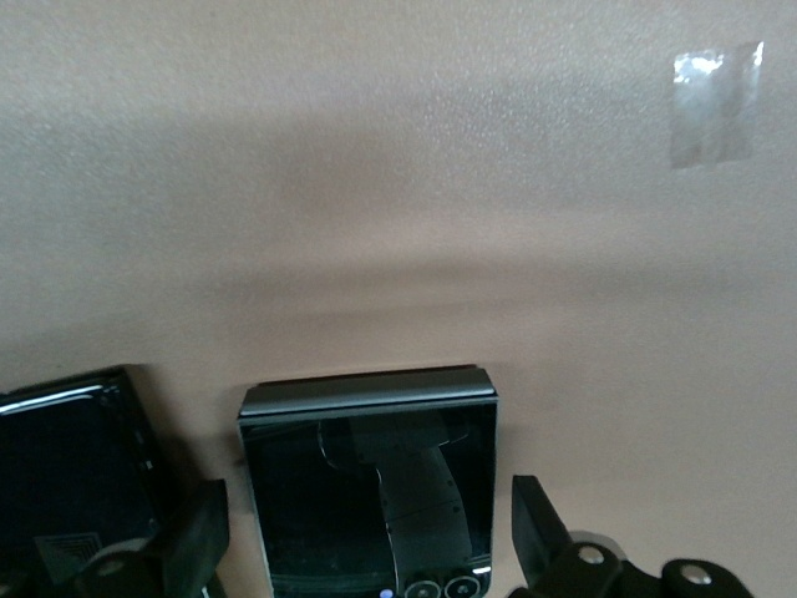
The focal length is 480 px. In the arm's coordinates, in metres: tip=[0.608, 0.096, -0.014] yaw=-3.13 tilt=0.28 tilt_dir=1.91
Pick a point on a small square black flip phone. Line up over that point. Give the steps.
Small square black flip phone: at (367, 480)
Spot straight below the gripper: (372, 487)
Offset right in the image ~ -0.002 m
Offset up in the image ~ 0.019 m
Image right, in the arm's axes = (cos(yaw), sin(yaw)) = (cos(-3.13), sin(-3.13)) = (-1.000, -0.012)
Image up, in the arm's axes = (-sin(yaw), cos(yaw)) = (0.012, -1.000)
Move = offset right * image right + offset up * image up = -0.002 * (-1.000, -0.012) + 0.019 * (0.012, -1.000) = (0.002, -0.019) m
Target = tip + move = (0.608, 0.096) + (0.002, -0.019) = (0.610, 0.077) m
Length of the move = sqrt(0.002**2 + (-0.019)**2) = 0.019 m
Lined up already (within 0.02 m)? 0.019 < 0.02, so yes
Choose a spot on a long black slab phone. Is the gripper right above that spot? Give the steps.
Long black slab phone: at (70, 467)
Spot straight below the gripper: (372, 487)
Offset right in the image ~ -0.085 m
Offset up in the image ~ 0.027 m
Image right, in the arm's axes = (cos(yaw), sin(yaw)) = (cos(-3.13), sin(-3.13)) = (-1.000, -0.012)
Image up, in the arm's axes = (-sin(yaw), cos(yaw)) = (0.012, -1.000)
Move = offset right * image right + offset up * image up = -0.085 * (-1.000, -0.012) + 0.027 * (0.012, -1.000) = (0.085, -0.026) m
Target = tip + move = (0.608, 0.096) + (0.085, -0.026) = (0.693, 0.070) m
Length of the move = sqrt(0.085**2 + (-0.026)**2) = 0.089 m
Lined up (within 0.02 m)? 0.089 >= 0.02, so no
